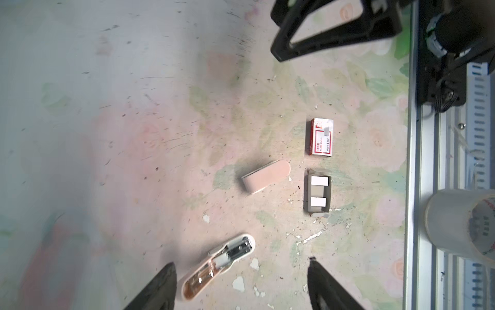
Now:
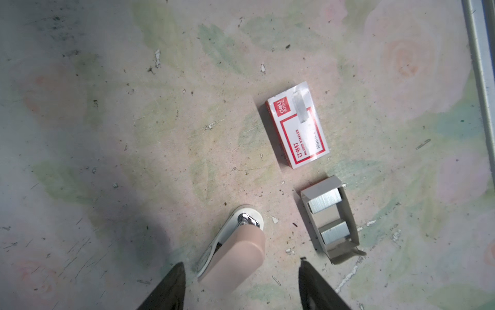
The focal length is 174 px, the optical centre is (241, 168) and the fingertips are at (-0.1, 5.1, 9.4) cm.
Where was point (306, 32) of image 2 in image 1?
[340, 103]
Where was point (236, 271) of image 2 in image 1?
[272, 175]
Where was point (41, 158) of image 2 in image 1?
[197, 84]
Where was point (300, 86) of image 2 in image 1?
[330, 121]
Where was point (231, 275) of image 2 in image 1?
[268, 177]
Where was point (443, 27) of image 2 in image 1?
[397, 135]
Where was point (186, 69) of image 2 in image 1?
[283, 88]
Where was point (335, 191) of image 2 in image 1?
[326, 178]
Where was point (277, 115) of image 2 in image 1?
[315, 126]
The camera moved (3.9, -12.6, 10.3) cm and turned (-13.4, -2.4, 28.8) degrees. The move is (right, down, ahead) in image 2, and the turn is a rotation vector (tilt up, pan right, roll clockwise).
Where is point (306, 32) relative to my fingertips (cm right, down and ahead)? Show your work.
In image 1: (340, 103)
Lens distortion: small
Corrected for the turn = (340, 103) rotated by (13.4, 2.4, -28.8) degrees = (303, -2)
Disparity in y = -2 - 32 = -34 px
Pixels from centre = -2 - 168 = -170 px
Depth = (focal length * move down - pixels from centre * move ahead) / disparity = (174 * (-12.6) - (-170) * 10.3) / (-34) = (-2192.4 - (-1751)) / (-34) = -441.4 / (-34) = 13.0 cm
Right of the camera ~ 4.9 cm
Down from the camera ~ -9.6 cm
Offset = (right, down, depth) - fingertips = (4.9, -9.6, 13.0) - (-0.1, 5.1, 9.4) = (5.0, -14.7, 3.6) cm
Would the fingertips close on that exact spot? no
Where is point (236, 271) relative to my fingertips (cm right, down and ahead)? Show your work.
In image 1: (272, 175)
Lens distortion: small
Corrected for the turn = (272, 175) rotated by (13.4, 2.4, -28.8) degrees = (270, 117)
Disparity in y = 117 - 271 = -154 px
Pixels from centre = 117 - 168 = -51 px
Depth = (focal length * move down - pixels from centre * move ahead) / disparity = (174 * (-12.6) - (-51) * 10.3) / (-154) = (-2192.4 - (-525.3)) / (-154) = -1667.1 / (-154) = 10.8 cm
Right of the camera ~ -0.3 cm
Down from the camera ~ 5.9 cm
Offset = (right, down, depth) - fingertips = (-0.3, 5.9, 10.8) - (-0.1, 5.1, 9.4) = (-0.2, 0.8, 1.4) cm
Would the fingertips close on that exact spot? maybe
